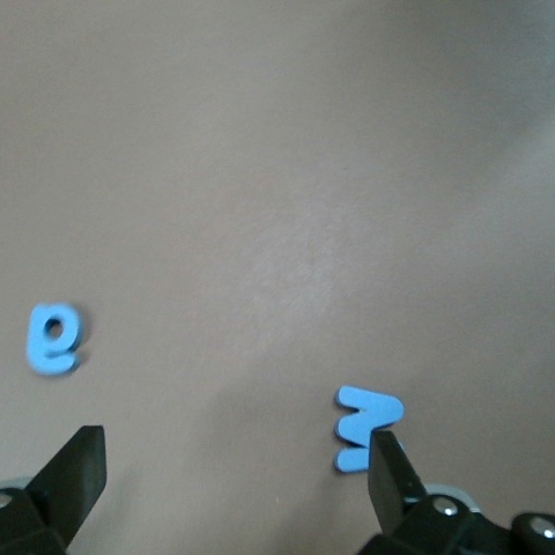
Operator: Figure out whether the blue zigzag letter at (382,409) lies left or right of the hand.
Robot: right
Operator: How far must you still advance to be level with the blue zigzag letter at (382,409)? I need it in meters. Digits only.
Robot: 0.048
